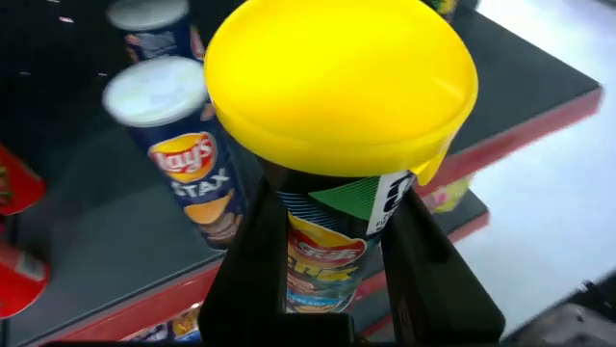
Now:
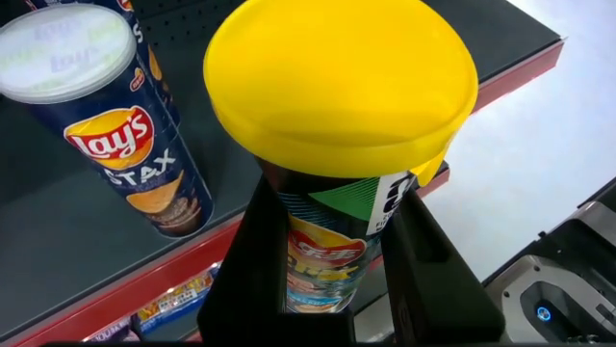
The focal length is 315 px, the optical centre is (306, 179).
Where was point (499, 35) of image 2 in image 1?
[534, 80]
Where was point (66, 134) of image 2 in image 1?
[151, 151]
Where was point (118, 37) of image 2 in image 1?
[198, 80]
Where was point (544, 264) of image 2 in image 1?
[588, 315]
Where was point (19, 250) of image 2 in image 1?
[92, 249]
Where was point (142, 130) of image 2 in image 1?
[207, 151]
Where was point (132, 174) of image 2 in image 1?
[193, 187]
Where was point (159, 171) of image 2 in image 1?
[214, 186]
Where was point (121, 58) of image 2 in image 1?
[198, 95]
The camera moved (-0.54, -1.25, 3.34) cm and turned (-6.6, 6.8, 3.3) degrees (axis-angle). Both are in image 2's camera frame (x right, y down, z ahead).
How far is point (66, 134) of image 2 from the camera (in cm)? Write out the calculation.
Same point in image 1: (151, 151)
Lens distortion: small
Corrected for the turn = (151, 151) rotated by (6.6, -6.8, -3.3) degrees = (96, 122)
Parallax in x = 96 - 66 = 30 px
Pixels from centre = 96 - 306 = -210 px
Depth = (focal length * move right - pixels from centre * move ahead) / parallax = (315 * (-0.54) - (-210) * 3.34) / 30 = (-170.1 - (-701.4)) / 30 = 531.3 / 30 = 17.7 cm
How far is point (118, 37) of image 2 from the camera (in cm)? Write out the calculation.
Same point in image 1: (198, 80)
Lens distortion: small
Corrected for the turn = (198, 80) rotated by (6.6, -6.8, -3.3) degrees = (141, 40)
Parallax in x = 141 - 118 = 23 px
Pixels from centre = 141 - 306 = -165 px
Depth = (focal length * move right - pixels from centre * move ahead) / parallax = (315 * (-0.54) - (-165) * 3.34) / 23 = (-170.1 - (-551.1)) / 23 = 381 / 23 = 16.6 cm
